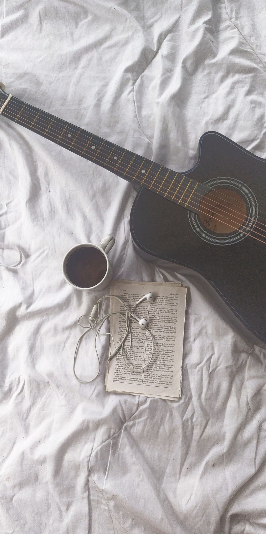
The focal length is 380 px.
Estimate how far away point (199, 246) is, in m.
0.733
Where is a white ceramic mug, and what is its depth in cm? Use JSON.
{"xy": [104, 251], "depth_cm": 76.8}
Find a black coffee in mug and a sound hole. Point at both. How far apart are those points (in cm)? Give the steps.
Black coffee in mug: pixel (86, 267), depth ≈ 77.4 cm
Sound hole: pixel (222, 211), depth ≈ 74.3 cm
Offset in the image plane ≈ 29.1 cm
Depth offset = 77.4 - 74.3 = 3.1 cm
Total distance = √(offset in the image plane² + depth offset²) = √(29.1² + 3.1²) = 29.3 cm
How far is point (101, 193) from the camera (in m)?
0.872
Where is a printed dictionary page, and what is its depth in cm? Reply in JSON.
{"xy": [141, 344], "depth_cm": 82.2}
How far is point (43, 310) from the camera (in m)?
0.838
